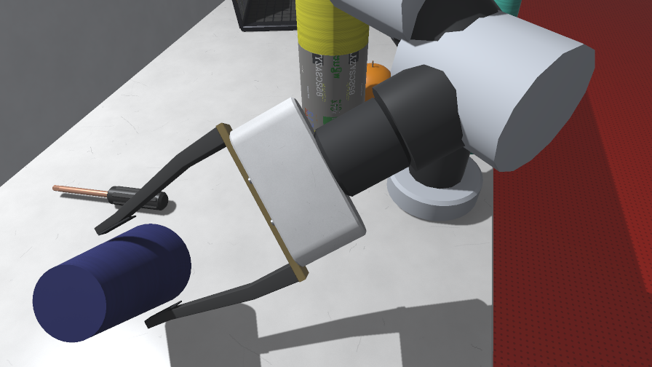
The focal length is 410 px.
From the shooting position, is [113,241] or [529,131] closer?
[529,131]

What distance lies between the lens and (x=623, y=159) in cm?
158.3

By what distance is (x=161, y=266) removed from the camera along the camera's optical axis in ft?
1.075

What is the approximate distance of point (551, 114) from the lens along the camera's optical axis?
0.262 m

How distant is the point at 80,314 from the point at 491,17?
0.327m

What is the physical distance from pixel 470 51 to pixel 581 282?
1217 mm

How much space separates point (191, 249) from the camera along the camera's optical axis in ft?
1.549

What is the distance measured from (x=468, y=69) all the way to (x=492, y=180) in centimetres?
33.6

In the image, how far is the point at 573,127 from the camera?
5.680 feet

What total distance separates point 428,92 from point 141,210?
405 millimetres

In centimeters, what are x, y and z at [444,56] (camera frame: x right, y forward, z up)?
(7.5, 25.9, 8.0)

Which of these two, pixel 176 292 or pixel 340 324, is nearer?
pixel 176 292

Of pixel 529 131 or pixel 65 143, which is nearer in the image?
pixel 529 131

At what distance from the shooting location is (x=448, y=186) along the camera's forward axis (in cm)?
48.7

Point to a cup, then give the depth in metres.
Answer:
(112, 282), 0.275 metres

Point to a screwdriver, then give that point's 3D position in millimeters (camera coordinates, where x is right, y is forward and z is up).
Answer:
[118, 195], at (-257, 504, -15)

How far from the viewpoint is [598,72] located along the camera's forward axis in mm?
2047

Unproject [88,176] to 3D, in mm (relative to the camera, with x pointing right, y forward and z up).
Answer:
(-327, 562, 10)

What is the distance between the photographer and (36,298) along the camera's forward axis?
0.271m
